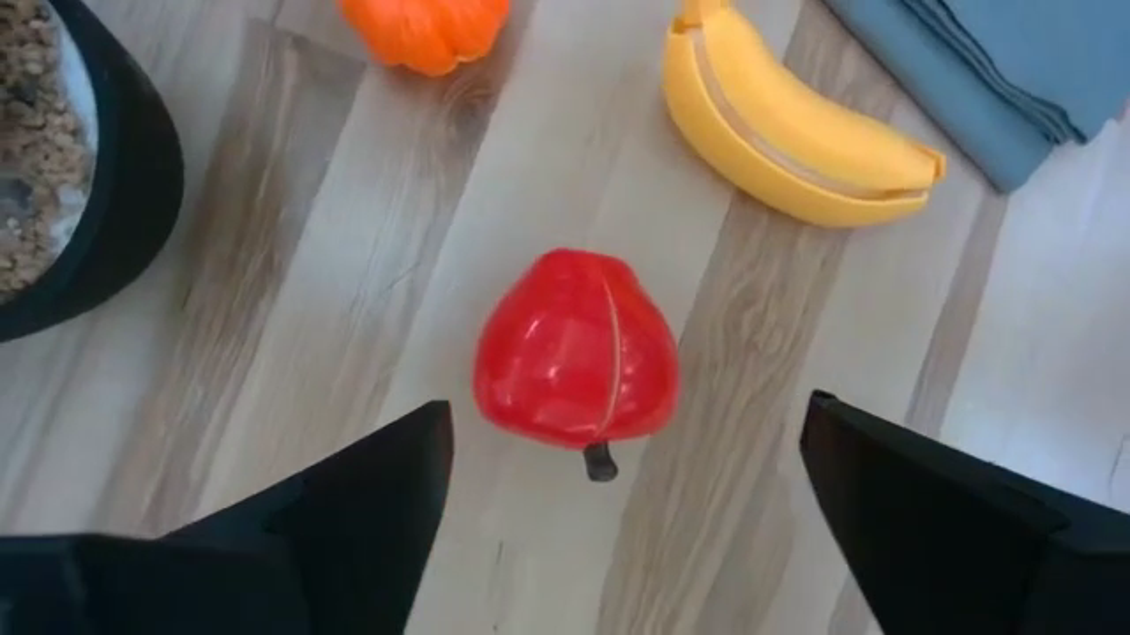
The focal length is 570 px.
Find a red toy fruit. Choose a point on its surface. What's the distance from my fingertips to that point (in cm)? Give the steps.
Where the fingertips would meet: pixel (623, 423), depth ≈ 11.0 cm
Red toy fruit: pixel (578, 353), depth ≈ 14.2 cm
Ahead = object depth - fingertip depth = 14.2 - 11.0 = 3.2 cm
Right of the fingertips ≈ -0.8 cm
Down from the fingertips ≈ -1.1 cm
Distance = √(ahead² + right² + down²) = √(3.2² + (-0.8)² + (-1.1)²) = 3.5 cm
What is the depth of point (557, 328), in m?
0.142
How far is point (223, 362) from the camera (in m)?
0.183
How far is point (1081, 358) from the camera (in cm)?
21.7
